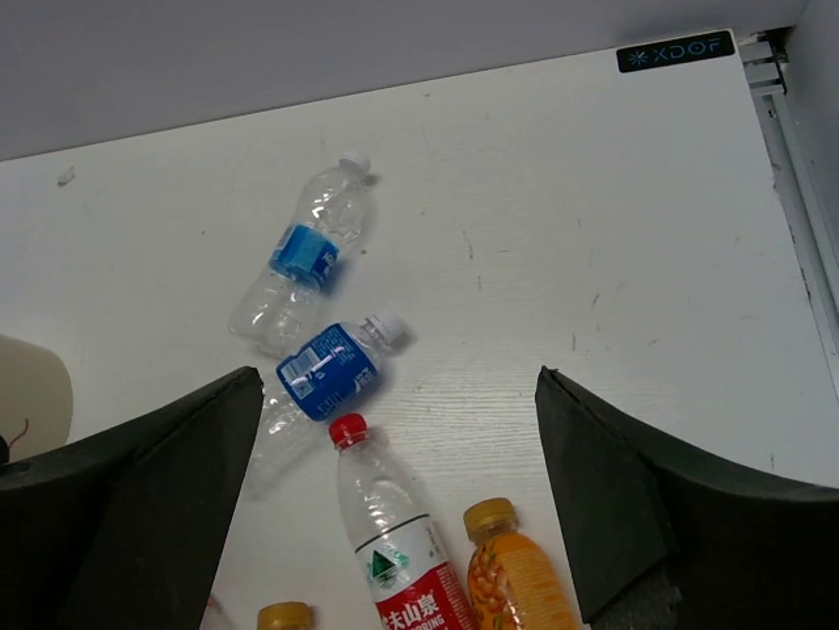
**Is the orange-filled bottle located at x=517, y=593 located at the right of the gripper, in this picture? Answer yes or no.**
yes

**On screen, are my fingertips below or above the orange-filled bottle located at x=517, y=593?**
above

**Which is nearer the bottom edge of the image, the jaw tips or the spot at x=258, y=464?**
the spot at x=258, y=464

